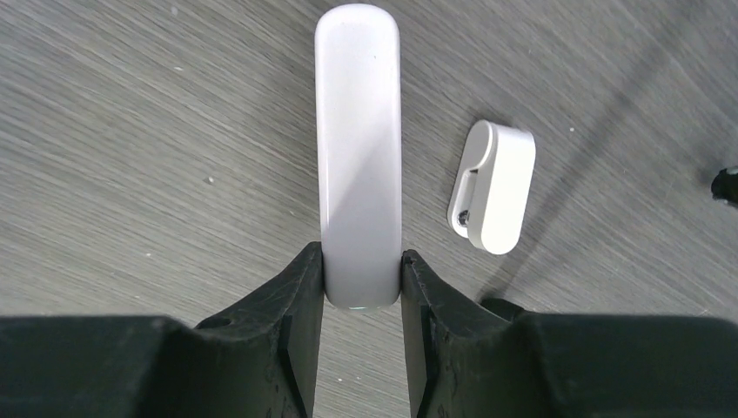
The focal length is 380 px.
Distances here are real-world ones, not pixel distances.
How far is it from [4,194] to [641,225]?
36.6cm

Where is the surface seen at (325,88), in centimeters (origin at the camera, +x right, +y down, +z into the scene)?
(-1.4, -3.8, 11.6)

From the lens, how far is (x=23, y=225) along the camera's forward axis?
183 mm

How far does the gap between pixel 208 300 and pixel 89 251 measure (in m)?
0.064

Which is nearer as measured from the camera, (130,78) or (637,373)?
(637,373)

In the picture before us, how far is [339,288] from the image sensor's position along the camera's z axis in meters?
0.131

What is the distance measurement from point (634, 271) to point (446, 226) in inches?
5.90

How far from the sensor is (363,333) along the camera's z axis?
9.29 inches

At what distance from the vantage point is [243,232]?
20.4cm

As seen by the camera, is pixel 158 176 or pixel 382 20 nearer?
pixel 382 20

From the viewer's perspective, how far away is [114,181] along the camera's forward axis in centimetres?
18.4

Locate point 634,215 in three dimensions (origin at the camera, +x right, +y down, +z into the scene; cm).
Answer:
(17.6, 0.4, 24.9)

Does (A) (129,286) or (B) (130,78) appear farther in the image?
(A) (129,286)

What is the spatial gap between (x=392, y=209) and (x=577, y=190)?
165 millimetres

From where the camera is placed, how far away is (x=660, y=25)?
21.4 centimetres

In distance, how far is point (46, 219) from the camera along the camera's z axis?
0.184 m

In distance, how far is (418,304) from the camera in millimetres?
96

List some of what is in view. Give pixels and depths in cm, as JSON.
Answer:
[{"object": "short white stapler", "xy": [493, 188], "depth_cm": 18.5}]
